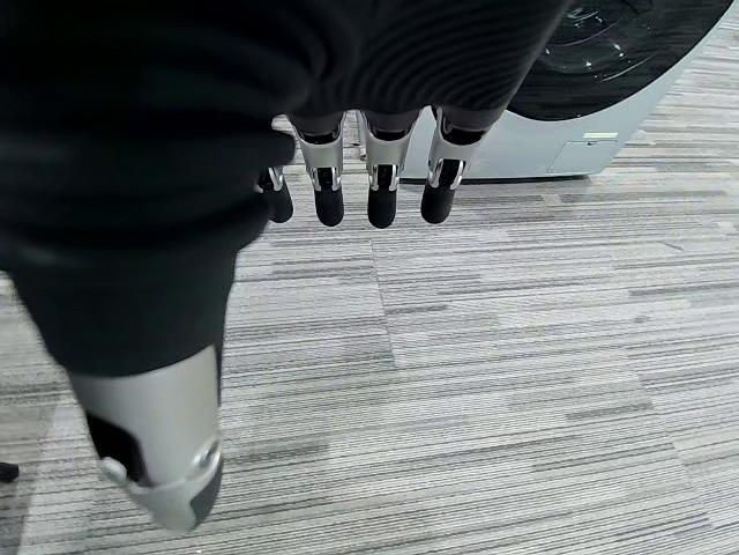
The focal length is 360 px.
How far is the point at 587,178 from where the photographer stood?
38.05 inches

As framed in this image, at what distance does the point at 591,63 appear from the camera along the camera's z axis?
0.65 meters

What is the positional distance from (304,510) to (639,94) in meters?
0.97

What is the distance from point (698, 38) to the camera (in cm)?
61.5

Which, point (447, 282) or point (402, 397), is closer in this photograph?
point (402, 397)

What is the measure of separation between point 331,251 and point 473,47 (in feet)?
2.29

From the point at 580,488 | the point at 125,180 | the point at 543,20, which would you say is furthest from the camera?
the point at 580,488

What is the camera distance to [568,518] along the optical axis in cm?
55.4

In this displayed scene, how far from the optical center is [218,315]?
0.07m

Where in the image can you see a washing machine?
[624,104]

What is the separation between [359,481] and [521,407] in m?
0.31

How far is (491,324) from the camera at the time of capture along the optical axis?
2.355ft

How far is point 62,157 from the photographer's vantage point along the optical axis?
40mm

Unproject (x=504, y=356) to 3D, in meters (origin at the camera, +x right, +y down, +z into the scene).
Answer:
(0.288, 0.118, 0.684)

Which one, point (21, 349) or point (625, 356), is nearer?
point (21, 349)

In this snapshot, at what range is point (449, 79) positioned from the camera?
7.5 centimetres

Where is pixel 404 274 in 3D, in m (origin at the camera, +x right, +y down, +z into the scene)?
(0.111, -0.040, 0.752)

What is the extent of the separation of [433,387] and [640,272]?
1.915 ft
